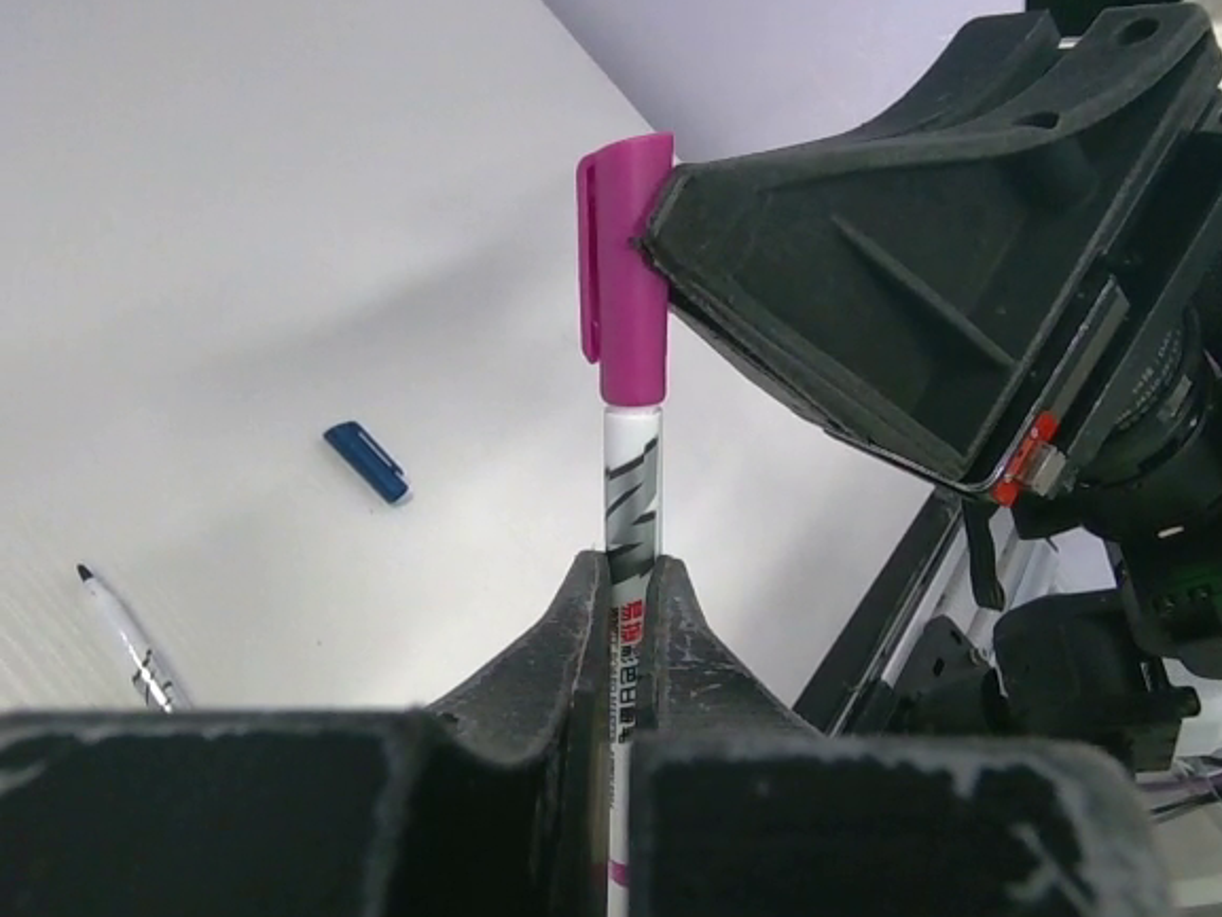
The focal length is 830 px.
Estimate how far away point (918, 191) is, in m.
0.147
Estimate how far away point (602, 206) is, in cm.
12.7
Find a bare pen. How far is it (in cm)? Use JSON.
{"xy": [121, 630], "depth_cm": 27.9}
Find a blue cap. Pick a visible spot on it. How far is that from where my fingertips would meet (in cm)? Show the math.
Where the fingertips would meet: at (680, 584), depth ≈ 14.9 cm
Blue cap: at (367, 462), depth ≈ 35.8 cm
Ahead = object depth − fingertip depth = 35.8 − 14.9 = 20.9 cm
Right of the fingertips ≈ -13.3 cm
Down from the fingertips ≈ -2.6 cm
Total distance = √(ahead² + right² + down²) = √(20.9² + (-13.3)² + (-2.6)²) = 24.9 cm
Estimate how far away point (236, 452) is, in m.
0.334
